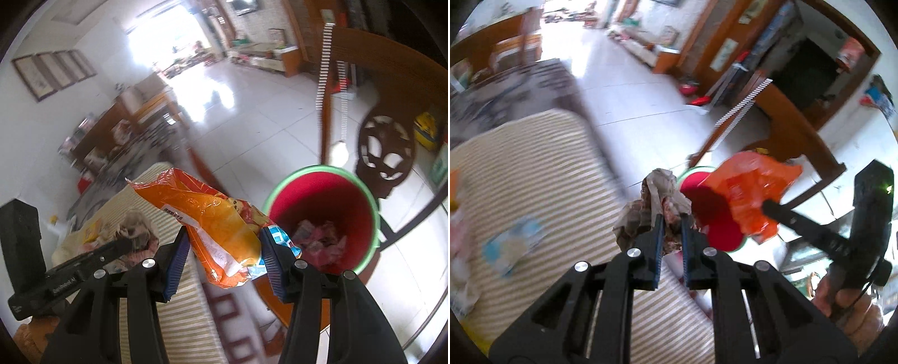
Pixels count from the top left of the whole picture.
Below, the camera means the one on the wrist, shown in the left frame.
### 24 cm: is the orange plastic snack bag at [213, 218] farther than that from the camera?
no

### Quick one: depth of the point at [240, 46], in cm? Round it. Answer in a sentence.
The point at [240, 46] sits 253 cm from the camera.

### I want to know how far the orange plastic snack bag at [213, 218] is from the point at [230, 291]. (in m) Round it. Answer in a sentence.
The vector from the orange plastic snack bag at [213, 218] to the point at [230, 291] has a length of 0.17 m.

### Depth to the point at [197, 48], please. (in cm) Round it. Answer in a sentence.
In this image, the depth of the point at [197, 48] is roughly 376 cm.

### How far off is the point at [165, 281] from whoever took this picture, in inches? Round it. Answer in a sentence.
From where the picture was taken, the point at [165, 281] is about 3 in away.

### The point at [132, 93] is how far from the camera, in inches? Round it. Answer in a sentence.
The point at [132, 93] lies at roughly 93 in from the camera.

